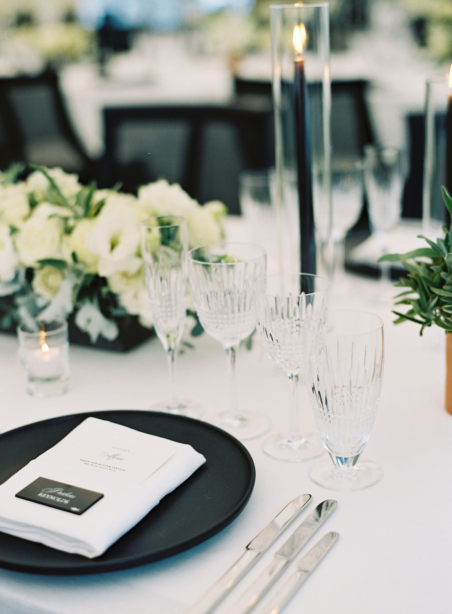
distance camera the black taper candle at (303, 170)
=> It's about 122.7 cm away.
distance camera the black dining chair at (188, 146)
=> It's about 241.2 cm away.
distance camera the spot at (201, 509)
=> It's about 100.0 cm away.
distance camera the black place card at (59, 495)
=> It's about 98.8 cm away.
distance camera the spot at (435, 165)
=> It's about 138.4 cm away.
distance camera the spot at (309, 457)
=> It's about 110.1 cm away.
